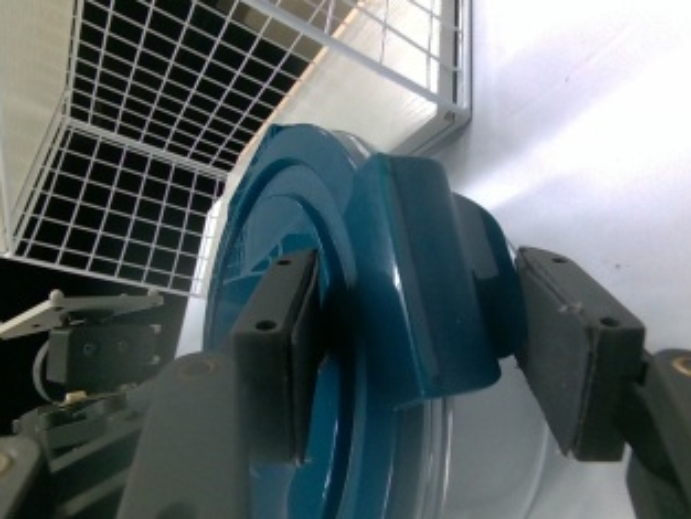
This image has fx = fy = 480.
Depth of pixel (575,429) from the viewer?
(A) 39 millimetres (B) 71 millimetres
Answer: B
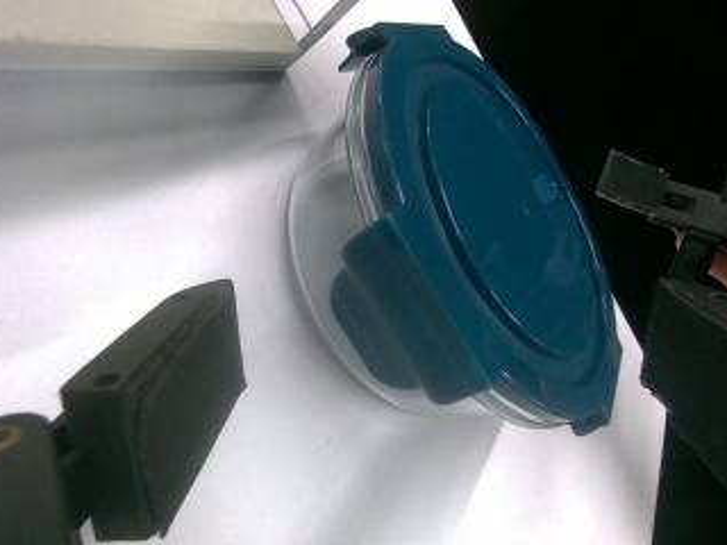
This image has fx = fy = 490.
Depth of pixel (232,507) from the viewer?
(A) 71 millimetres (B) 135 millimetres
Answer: B
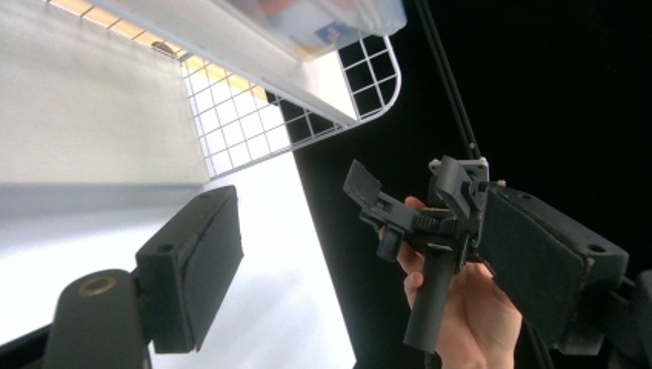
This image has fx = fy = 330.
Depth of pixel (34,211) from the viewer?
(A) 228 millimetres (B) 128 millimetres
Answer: A
